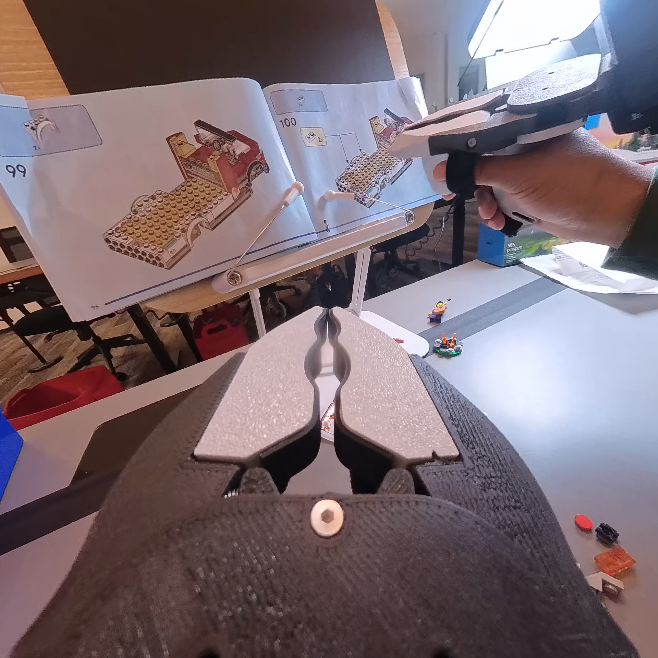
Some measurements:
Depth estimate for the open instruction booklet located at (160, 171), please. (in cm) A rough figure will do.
19

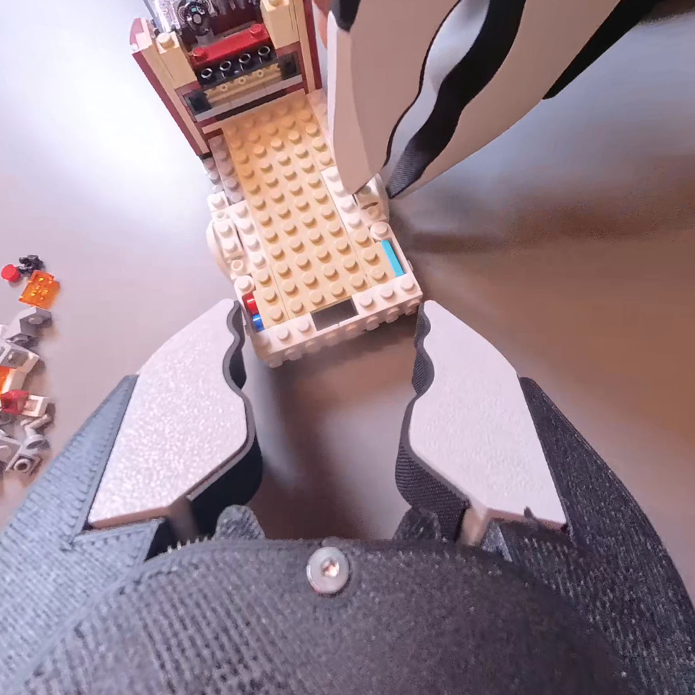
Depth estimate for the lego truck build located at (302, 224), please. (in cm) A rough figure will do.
14

